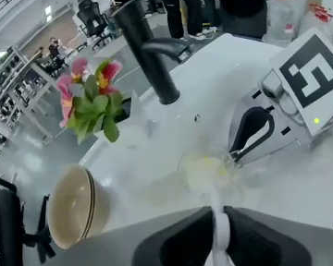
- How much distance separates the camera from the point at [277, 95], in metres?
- ~0.114 m
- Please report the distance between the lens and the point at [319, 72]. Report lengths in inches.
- ~2.5 in
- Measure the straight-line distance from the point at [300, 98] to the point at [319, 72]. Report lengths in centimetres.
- ~3.0 cm
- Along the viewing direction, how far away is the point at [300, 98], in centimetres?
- ~8.7 cm
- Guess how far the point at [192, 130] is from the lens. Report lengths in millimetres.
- ~234 mm
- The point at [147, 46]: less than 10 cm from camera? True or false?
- false
